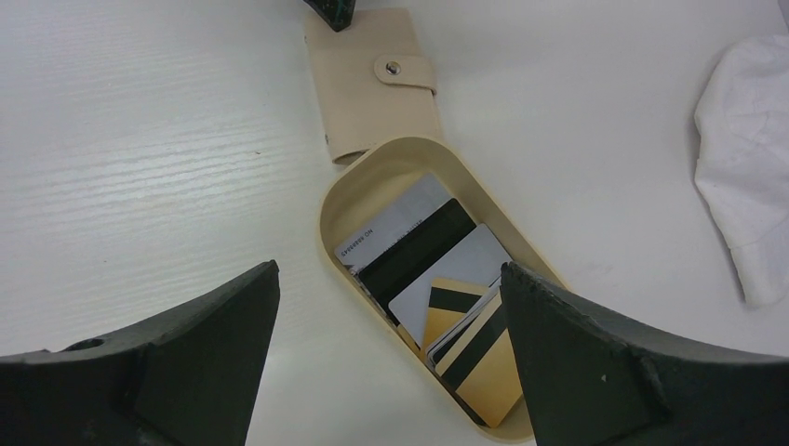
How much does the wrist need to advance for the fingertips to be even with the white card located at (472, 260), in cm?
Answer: approx. 6.5 cm
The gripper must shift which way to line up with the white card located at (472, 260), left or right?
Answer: right
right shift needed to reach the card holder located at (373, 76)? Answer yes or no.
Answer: no
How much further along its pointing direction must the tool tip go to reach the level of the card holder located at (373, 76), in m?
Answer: approx. 0.158 m
